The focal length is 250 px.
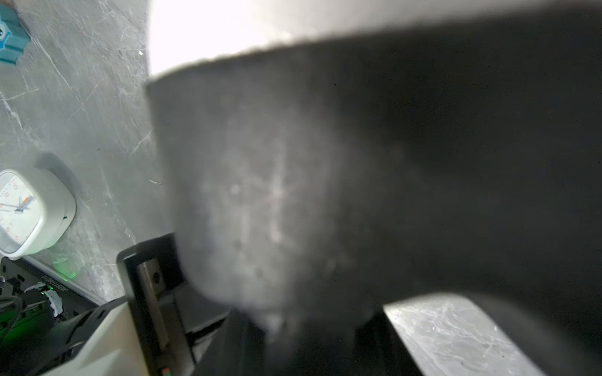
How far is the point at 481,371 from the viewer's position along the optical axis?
240 millimetres

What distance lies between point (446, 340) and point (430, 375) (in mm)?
38

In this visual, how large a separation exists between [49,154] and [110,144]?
4.31 inches

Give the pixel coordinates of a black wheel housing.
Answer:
(315, 184)

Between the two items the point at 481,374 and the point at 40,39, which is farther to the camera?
the point at 40,39

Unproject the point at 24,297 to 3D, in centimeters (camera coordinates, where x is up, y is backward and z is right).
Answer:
(-13.6, -34.9, -37.2)

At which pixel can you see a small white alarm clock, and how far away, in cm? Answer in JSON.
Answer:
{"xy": [26, 213], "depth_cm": 31.3}

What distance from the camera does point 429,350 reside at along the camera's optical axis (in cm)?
24.9

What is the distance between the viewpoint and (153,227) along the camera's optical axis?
31.2 centimetres

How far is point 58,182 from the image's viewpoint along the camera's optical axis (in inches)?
13.11

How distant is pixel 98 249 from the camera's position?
338mm

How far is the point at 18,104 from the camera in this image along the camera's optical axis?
345mm

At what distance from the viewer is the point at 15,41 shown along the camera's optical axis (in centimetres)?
32.2

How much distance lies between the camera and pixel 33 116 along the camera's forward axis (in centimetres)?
34.0

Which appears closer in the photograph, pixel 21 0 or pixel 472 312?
pixel 472 312

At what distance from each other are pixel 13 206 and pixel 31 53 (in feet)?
0.629

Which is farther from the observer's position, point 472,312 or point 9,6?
point 9,6

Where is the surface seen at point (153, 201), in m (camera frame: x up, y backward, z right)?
(-0.015, -0.307, -0.180)

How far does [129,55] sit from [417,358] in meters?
0.442
